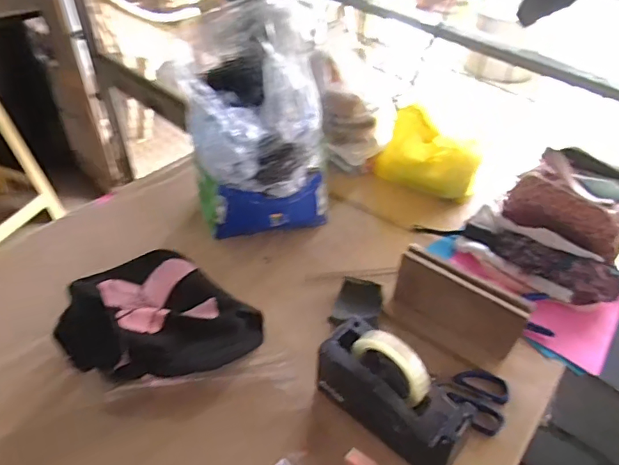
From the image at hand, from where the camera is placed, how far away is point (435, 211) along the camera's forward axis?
1.043 meters

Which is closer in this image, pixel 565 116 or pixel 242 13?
pixel 242 13

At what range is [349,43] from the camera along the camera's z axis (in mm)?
1121

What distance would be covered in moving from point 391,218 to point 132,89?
58.61 inches

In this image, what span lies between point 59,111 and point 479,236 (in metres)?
2.394

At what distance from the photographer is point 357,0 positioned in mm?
1033

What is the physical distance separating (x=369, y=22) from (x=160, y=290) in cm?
73.6

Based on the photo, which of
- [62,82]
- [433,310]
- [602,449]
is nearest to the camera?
[433,310]

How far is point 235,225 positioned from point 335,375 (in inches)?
14.51

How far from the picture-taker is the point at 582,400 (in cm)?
119.7

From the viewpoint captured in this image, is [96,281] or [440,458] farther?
[96,281]

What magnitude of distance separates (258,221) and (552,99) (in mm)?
619

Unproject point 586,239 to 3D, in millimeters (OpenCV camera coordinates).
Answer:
(484, 13, 818)

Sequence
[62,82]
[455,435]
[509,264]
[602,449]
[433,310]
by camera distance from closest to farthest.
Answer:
[455,435], [433,310], [509,264], [602,449], [62,82]

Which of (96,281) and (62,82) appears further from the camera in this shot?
(62,82)

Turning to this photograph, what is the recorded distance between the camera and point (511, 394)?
26.87 inches

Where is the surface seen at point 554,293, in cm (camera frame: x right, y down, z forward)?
(42.9, 10.7, 82.5)

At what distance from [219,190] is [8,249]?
0.356 m

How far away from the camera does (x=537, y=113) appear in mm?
964

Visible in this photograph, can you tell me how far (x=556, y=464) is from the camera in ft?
4.415

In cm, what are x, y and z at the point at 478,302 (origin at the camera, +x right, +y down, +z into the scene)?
(24.6, 10.2, 69.2)

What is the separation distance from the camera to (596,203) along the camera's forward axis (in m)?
0.805

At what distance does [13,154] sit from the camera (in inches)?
87.64
